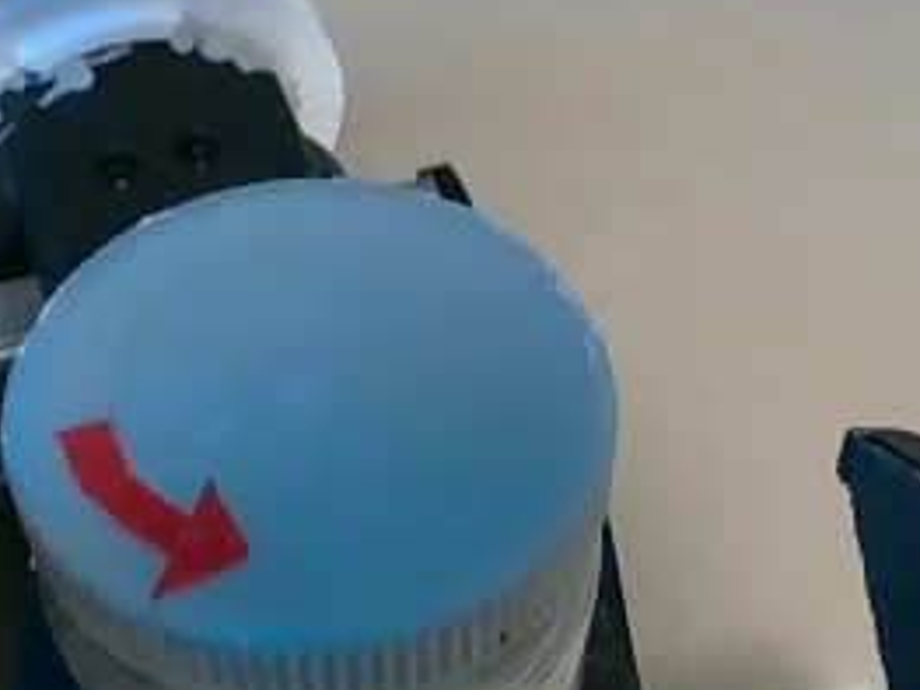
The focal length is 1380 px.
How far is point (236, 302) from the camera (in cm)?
12.9
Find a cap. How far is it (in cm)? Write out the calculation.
Pixel: (309, 418)
Edge pixels: (5, 441), (613, 441)
Span in the image = 613 − 5 = 608 px
True span ≈ 5.4 cm
Depth = focal length × true span / span in the image = 1380 × 5.4 / 608 = 12.3 cm
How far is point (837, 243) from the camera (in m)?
0.427
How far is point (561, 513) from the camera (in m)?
0.117
